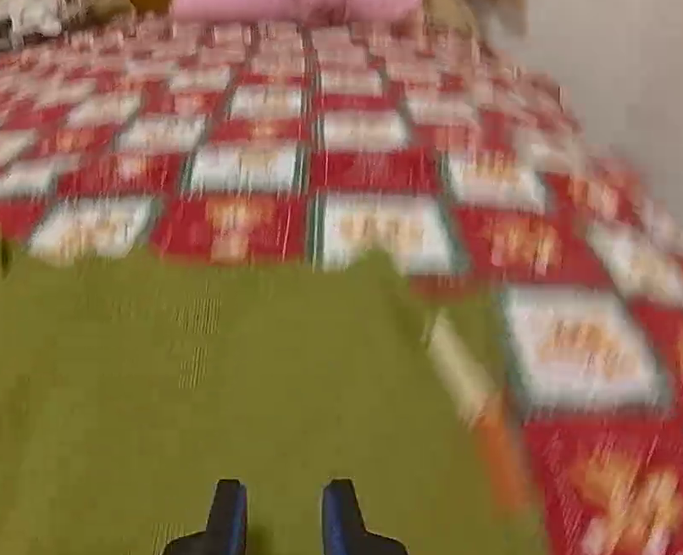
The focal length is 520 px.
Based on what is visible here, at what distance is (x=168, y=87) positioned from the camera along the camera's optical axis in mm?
590

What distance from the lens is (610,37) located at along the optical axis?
1484mm

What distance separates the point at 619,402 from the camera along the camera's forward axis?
0.209 meters

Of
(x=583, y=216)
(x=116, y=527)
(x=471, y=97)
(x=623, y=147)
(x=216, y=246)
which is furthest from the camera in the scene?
(x=623, y=147)

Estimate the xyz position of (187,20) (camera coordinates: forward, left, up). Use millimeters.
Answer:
(993, 306, 565)

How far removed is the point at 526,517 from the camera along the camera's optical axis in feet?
0.515

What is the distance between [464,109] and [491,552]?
50.2 cm

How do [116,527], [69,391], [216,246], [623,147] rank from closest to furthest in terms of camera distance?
[116,527] < [69,391] < [216,246] < [623,147]

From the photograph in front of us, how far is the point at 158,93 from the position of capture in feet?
1.865

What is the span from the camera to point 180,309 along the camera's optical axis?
9.23 inches

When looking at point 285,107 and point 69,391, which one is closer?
point 69,391

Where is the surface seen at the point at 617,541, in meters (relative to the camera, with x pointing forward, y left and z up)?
(0.152, -0.104, -0.089)

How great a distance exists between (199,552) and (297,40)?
93.7 cm

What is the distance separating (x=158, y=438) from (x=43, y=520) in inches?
1.99

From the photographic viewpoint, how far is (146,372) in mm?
196

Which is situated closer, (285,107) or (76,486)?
(76,486)

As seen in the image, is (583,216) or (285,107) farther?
(285,107)

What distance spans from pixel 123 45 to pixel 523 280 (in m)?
0.939

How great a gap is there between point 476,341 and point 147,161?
0.295m

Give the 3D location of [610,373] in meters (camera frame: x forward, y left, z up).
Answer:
(0.225, -0.131, -0.040)

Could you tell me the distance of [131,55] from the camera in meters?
0.799

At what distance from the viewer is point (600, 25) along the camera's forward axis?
1.467 m

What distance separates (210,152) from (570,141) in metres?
0.400
